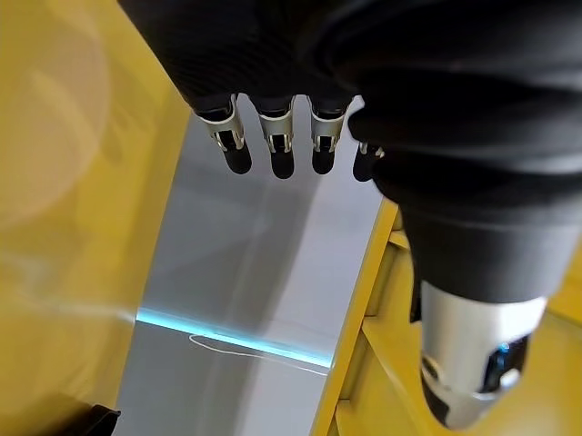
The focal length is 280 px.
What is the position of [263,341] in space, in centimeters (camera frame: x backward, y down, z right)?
(-92.1, 34.7, -11.0)

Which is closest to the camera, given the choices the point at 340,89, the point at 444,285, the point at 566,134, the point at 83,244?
the point at 566,134

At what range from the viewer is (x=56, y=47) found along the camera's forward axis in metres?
0.190

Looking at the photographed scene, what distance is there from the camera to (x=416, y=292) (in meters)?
0.074

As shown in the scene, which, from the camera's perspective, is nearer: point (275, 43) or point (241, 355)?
point (275, 43)

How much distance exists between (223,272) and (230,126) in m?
0.739

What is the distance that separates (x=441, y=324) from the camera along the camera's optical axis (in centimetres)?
6.8

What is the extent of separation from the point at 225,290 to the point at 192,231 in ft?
0.664

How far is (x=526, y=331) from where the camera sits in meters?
0.062

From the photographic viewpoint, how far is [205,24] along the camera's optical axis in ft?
0.230

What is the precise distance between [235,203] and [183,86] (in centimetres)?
70.3

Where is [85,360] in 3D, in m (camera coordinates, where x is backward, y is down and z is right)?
(-0.327, 0.145, -0.243)

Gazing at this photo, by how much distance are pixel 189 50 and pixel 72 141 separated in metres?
0.209

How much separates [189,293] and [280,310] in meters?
0.279

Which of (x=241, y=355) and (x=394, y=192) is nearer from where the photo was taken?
(x=394, y=192)

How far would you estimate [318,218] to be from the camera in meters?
0.823

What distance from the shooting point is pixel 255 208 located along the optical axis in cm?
79.4

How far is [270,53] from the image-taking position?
7.6 cm

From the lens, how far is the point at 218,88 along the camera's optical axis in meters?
0.092

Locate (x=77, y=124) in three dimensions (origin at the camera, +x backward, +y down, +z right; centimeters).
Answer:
(-22.5, -8.6, -17.4)

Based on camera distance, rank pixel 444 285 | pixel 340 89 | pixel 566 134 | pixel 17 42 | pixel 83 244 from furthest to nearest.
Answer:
pixel 83 244
pixel 17 42
pixel 340 89
pixel 444 285
pixel 566 134

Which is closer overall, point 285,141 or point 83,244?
point 285,141

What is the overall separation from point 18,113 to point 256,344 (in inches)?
33.82
